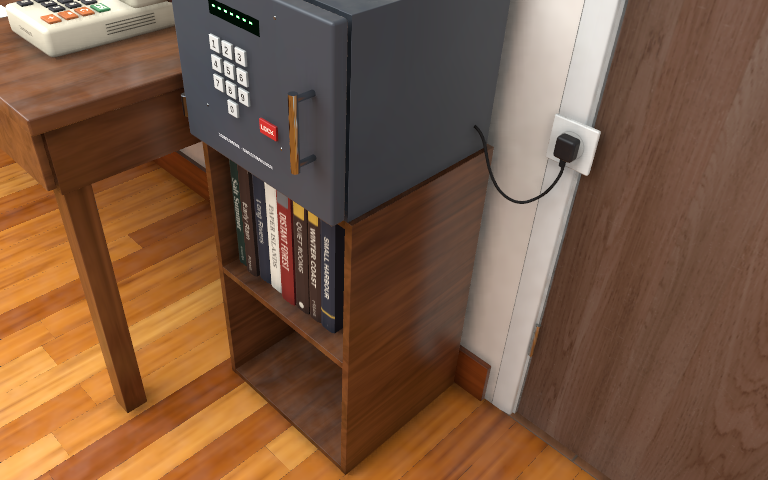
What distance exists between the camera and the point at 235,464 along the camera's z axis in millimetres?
1441

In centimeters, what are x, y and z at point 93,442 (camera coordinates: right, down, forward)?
(-62.9, 43.8, 146.6)

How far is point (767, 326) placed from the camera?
1.051 metres

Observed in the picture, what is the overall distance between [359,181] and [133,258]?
1176 millimetres

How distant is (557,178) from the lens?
116.1 centimetres

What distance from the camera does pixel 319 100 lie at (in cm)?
90.4

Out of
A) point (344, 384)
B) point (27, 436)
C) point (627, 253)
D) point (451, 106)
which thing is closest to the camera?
point (451, 106)

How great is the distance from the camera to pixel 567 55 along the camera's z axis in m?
1.079

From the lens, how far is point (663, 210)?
3.585ft

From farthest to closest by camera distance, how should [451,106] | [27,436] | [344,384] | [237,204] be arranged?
[27,436], [237,204], [344,384], [451,106]

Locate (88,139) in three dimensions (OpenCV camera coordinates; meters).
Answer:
(-0.498, -0.169, 1.141)

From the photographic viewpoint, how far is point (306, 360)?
165.9 cm

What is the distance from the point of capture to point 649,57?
100.3cm

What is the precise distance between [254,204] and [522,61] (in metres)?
0.557

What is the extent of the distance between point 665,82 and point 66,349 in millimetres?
1461

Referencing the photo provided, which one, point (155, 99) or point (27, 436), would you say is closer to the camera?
point (155, 99)

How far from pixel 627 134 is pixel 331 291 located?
0.569 metres

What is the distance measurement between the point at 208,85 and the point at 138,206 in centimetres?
117.8

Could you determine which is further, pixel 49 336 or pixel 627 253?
pixel 49 336

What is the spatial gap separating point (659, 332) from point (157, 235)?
1451mm

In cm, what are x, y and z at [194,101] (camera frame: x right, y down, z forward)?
(-32.1, -23.5, 114.7)

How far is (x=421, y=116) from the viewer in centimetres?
104.4

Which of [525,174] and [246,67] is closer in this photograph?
[246,67]
